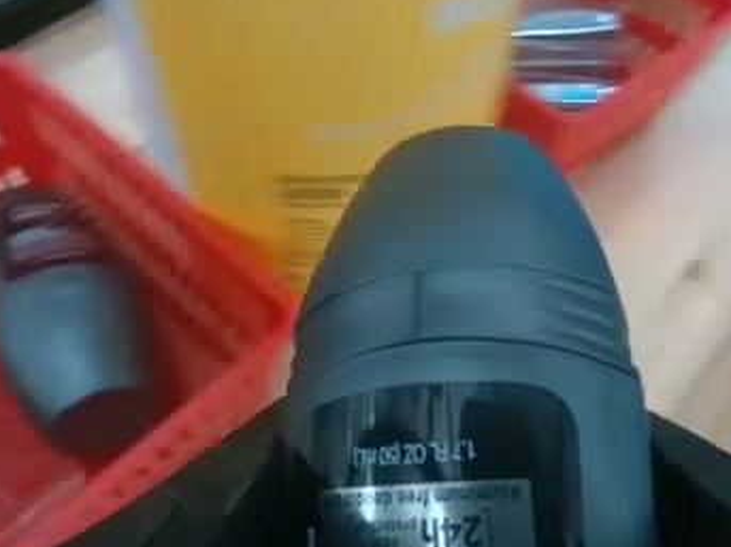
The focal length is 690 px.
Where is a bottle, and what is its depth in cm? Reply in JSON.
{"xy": [469, 537], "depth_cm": 6.8}
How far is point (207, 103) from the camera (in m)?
0.16
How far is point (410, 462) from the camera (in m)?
0.07
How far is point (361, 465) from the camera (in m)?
0.07
